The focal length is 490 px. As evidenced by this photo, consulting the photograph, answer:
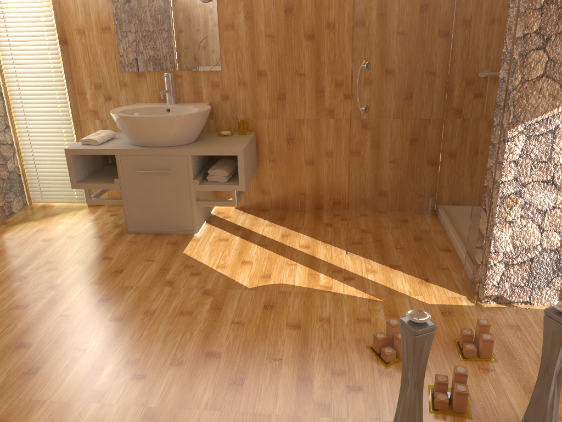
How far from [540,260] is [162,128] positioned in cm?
214

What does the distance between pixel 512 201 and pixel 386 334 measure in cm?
79

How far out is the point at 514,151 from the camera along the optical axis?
2029 mm

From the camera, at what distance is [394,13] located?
255 cm

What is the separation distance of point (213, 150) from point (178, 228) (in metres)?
0.58

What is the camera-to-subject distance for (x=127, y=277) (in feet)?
8.72

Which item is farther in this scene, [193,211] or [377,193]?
[193,211]

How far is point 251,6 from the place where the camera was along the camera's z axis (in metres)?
3.10

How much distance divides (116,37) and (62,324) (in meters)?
1.96

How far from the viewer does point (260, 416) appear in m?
1.70

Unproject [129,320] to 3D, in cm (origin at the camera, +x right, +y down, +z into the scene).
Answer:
(-70, 51, 227)

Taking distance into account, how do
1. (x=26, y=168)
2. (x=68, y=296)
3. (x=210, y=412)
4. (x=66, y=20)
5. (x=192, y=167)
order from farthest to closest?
(x=26, y=168) > (x=66, y=20) > (x=192, y=167) > (x=68, y=296) > (x=210, y=412)

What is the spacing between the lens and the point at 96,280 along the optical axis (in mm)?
2629

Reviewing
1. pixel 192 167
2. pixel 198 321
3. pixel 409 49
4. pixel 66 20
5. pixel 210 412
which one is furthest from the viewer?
pixel 66 20

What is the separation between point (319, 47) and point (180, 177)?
1.22m

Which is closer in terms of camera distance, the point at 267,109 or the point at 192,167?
the point at 192,167

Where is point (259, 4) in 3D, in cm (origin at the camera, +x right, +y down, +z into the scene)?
(-13, -131, 309)

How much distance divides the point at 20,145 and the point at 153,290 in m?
1.91

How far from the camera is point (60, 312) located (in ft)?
7.68

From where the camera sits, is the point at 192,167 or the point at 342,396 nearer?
the point at 342,396

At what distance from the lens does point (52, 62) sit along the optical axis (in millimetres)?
3358

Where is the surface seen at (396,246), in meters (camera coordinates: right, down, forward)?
(0.70, 0.21, 2.94)

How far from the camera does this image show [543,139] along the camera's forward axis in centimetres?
200
